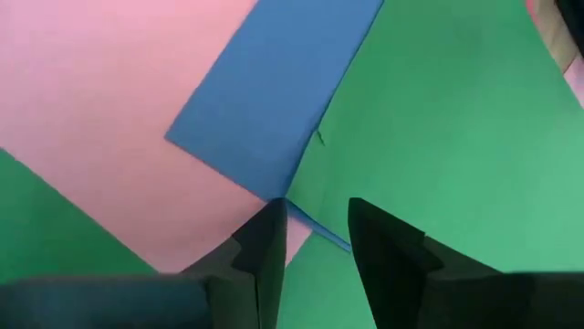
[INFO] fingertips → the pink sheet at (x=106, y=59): 0.085 m
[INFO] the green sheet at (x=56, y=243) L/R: left
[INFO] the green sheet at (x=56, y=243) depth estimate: 0.078 m
